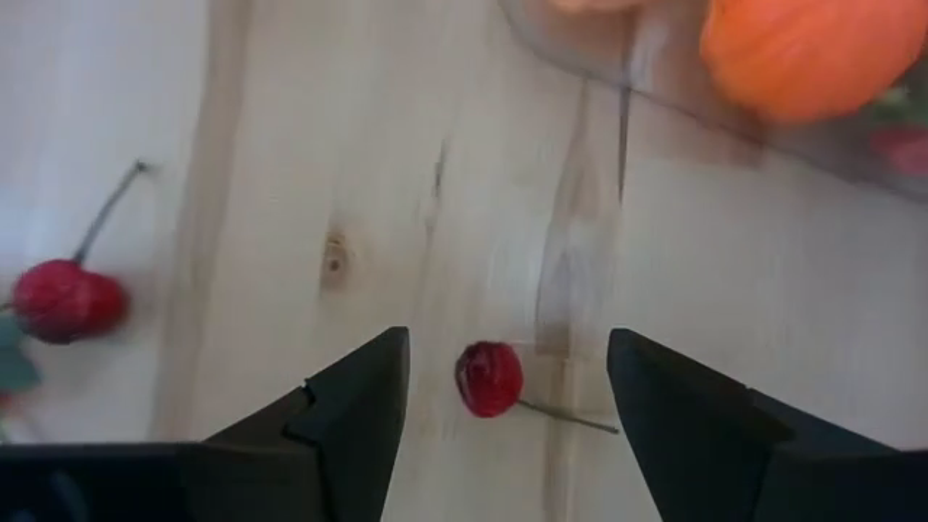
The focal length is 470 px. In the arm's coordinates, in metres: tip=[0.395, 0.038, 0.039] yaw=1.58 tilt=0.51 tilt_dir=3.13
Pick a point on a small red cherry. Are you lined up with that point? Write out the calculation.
Small red cherry: pixel (492, 379)
Going straight down, the gripper lands at: (505, 346)
Error right in the image ≈ -0.004 m
Error up in the image ≈ -0.008 m
Image right, in the arm's axes = (cos(yaw), sin(yaw)) = (cos(1.58), sin(1.58)) = (-0.009, 1.000)
Image up, in the arm's axes = (-sin(yaw), cos(yaw)) = (-1.000, -0.009)
Move = error right × image right + error up × image up = -0.004 × (-0.009, 1.000) + (-0.008) × (-1.000, -0.009) = (0.008, -0.004) m
Target = tip + move = (0.395, 0.038) + (0.008, -0.004) = (0.403, 0.034) m
Length of the move = √(0.008² + (-0.004)²) = 0.009 m
Lined up (within 0.02 m)? 0.009 < 0.02, so yes
